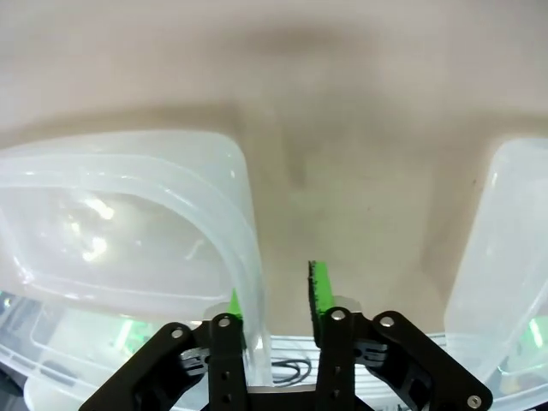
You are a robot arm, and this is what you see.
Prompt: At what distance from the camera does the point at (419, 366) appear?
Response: About 3.1 inches

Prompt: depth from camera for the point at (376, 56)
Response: About 5.5 inches

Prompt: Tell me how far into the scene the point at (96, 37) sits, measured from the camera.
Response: About 5.6 inches

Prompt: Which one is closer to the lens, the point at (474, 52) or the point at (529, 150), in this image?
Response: The point at (474, 52)

